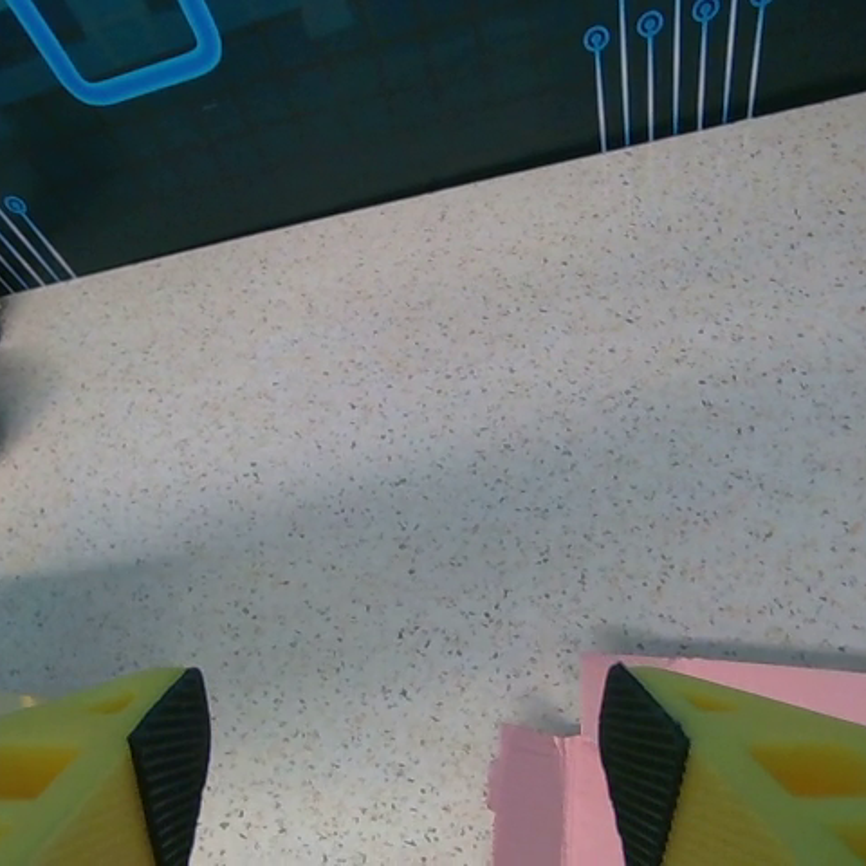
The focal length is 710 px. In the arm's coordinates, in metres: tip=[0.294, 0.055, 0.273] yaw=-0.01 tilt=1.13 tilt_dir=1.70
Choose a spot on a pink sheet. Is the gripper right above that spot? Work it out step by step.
Pink sheet: at (545, 803)
Going straight down, the gripper lands: below the picture
Offset right in the picture ≈ -0.009 m
Offset up in the picture ≈ 0.032 m
Picture right, in the arm's axes = (cos(yaw), sin(yaw)) = (cos(-0.01), sin(-0.01)) = (1.000, -0.010)
Picture up, in the arm's axes = (-sin(yaw), cos(yaw)) = (0.010, 1.000)
Move = offset right × picture right + offset up × picture up = -0.009 × (1.000, -0.010) + 0.032 × (0.010, 1.000) = (-0.009, 0.032) m
Target = tip + move = (0.294, 0.055) + (-0.009, 0.032) = (0.285, 0.087) m
Length of the move = √((-0.009)² + 0.032²) = 0.033 m
Lined up (within 0.02 m)? 0.033 ≥ 0.02, so no
